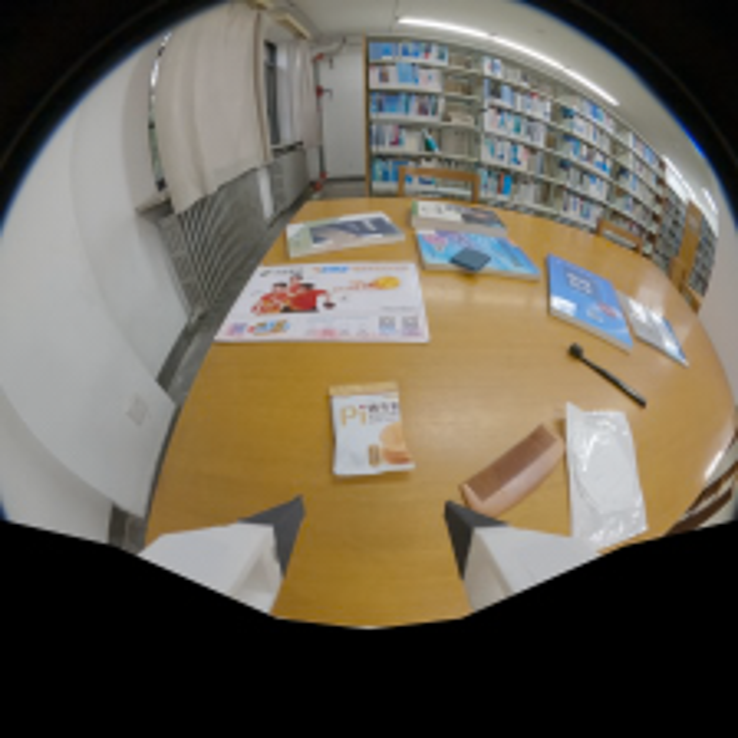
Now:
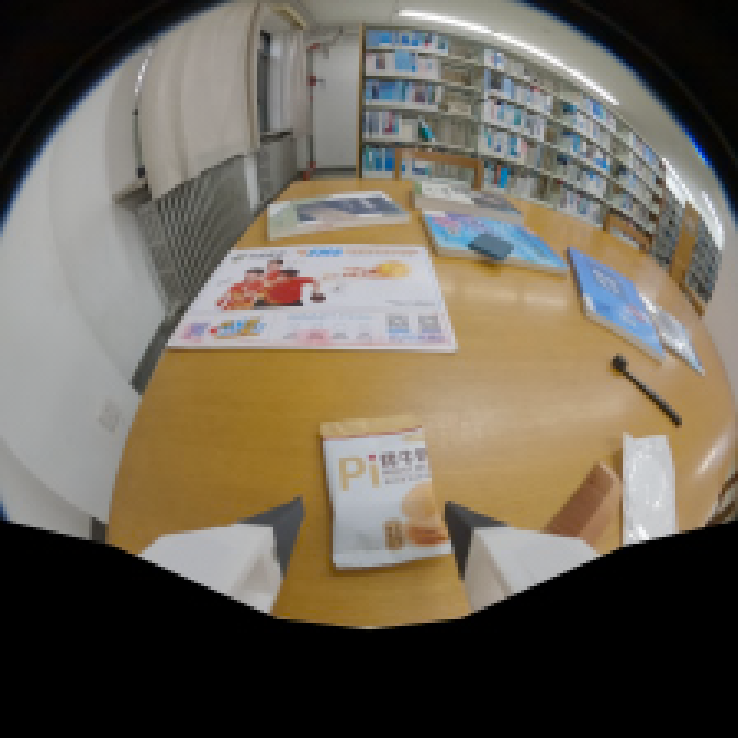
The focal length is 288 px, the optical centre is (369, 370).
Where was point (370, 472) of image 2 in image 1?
[360, 416]
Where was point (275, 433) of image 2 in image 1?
[298, 395]
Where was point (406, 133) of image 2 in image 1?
[412, 145]
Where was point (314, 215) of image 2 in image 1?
[326, 237]
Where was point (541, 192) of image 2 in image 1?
[545, 199]
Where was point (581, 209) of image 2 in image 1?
[584, 212]
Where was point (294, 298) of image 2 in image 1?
[312, 305]
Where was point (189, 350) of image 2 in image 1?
[233, 344]
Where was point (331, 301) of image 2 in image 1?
[339, 307]
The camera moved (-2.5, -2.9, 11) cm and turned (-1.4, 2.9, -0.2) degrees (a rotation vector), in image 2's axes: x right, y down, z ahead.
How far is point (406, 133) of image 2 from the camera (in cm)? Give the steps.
Same point in image 1: (412, 145)
Lens distortion: too large to triangulate
Estimated depth ≈ 164.7 cm
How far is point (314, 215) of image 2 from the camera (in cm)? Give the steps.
Same point in image 1: (326, 237)
Lens distortion: too large to triangulate
Estimated depth ≈ 46.7 cm
